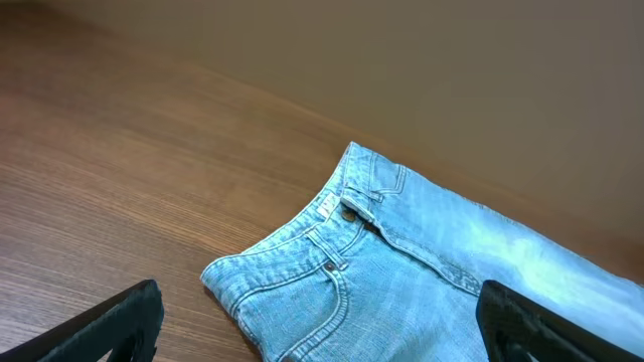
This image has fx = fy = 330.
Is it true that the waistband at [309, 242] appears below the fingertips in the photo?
no

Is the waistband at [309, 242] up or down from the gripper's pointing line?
down

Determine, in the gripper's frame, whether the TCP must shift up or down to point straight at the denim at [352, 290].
down

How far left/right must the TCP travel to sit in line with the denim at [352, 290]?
2.8 cm right

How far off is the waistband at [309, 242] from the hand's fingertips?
22.7 cm

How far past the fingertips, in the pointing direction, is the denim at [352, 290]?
15.1 cm

